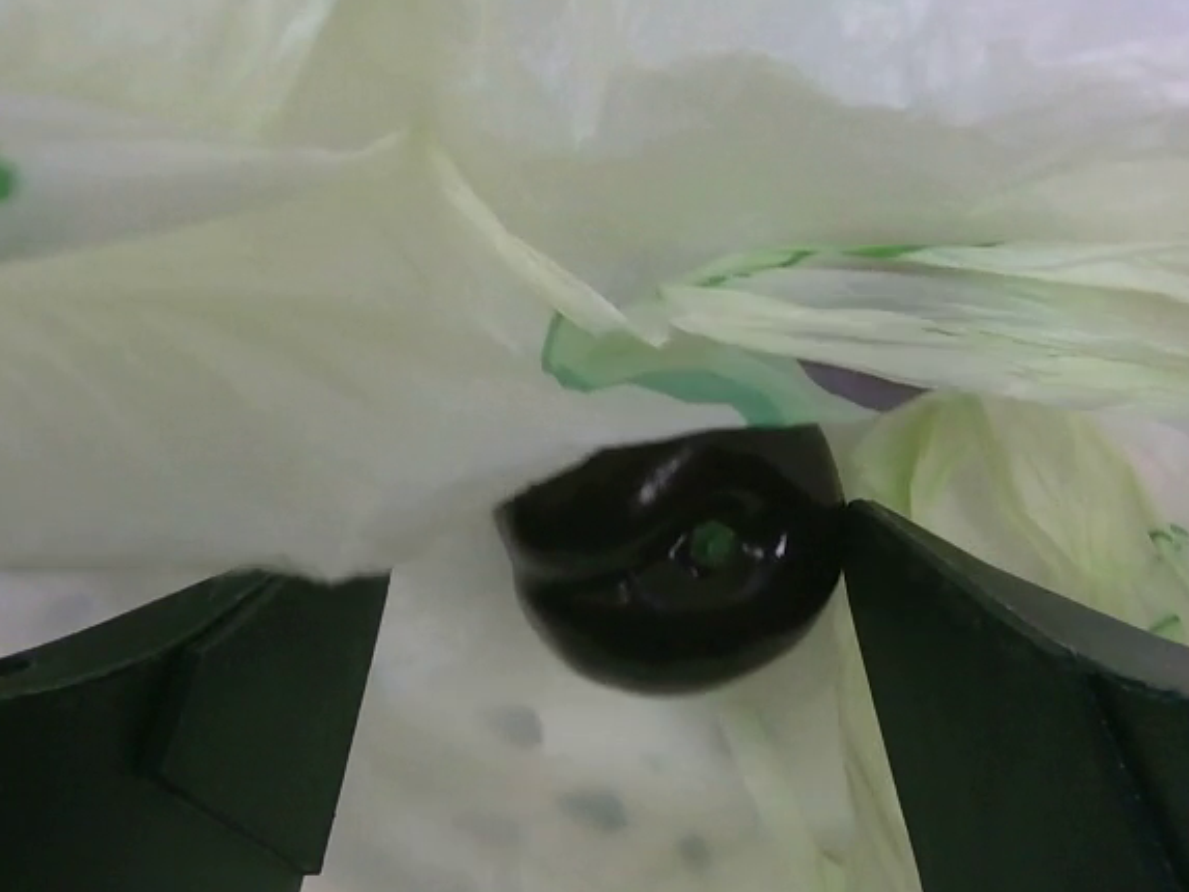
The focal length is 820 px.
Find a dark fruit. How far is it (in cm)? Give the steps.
Pixel: (669, 546)
Endpoints: (524, 611), (839, 511)
Apparent size = √((839 - 524)² + (611 - 511)²) = 330 px
Real size ≈ 5.8 cm
Depth = focal length × real size / apparent size = 820 × 5.8 / 330 = 14.4 cm
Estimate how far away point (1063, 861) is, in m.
0.076
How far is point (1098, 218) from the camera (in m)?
0.170
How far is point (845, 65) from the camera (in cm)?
16.4
